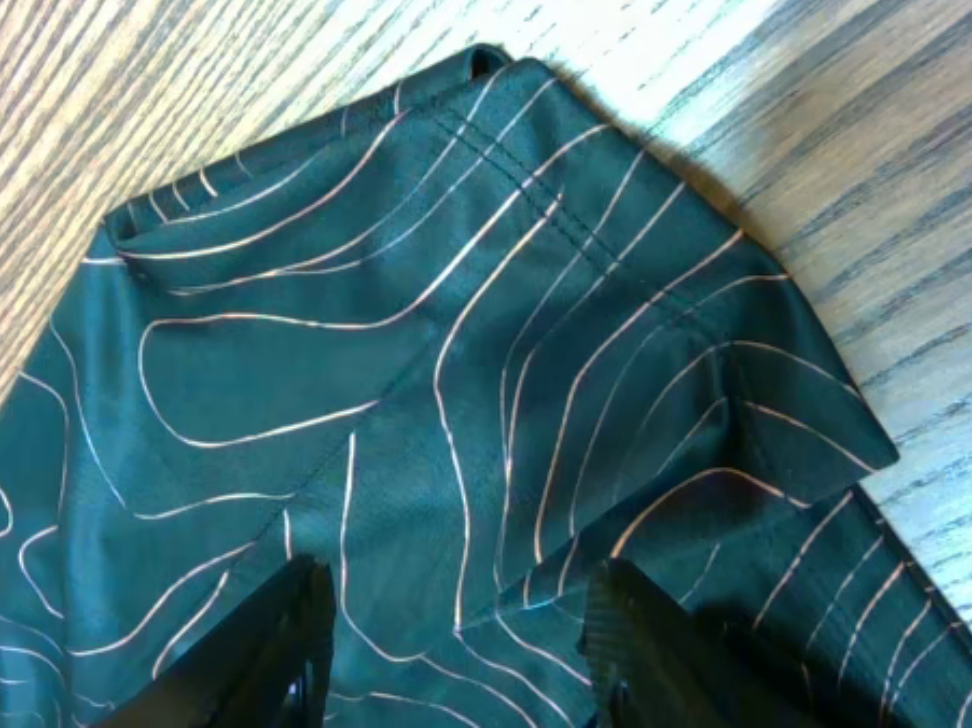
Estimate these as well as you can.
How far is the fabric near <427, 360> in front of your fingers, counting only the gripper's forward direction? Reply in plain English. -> Along the gripper's pointing direction, the fabric near <427, 360> lies ahead of the fingertips by 6 cm.
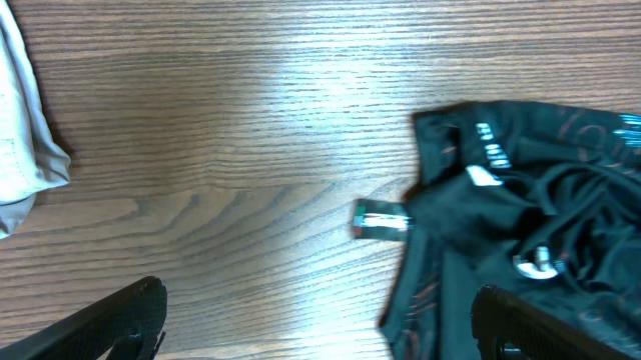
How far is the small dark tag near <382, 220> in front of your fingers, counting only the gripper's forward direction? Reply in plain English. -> Along the gripper's pointing direction, the small dark tag near <382, 220> lies ahead of the fingertips by 14 cm.
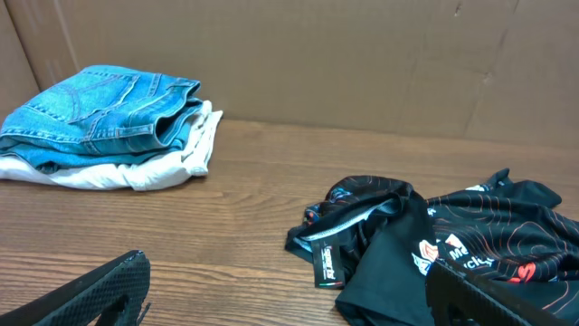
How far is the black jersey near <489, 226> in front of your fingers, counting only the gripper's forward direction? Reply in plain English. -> Along the gripper's pointing direction, the black jersey near <489, 226> lies ahead of the fingertips by 21 cm.
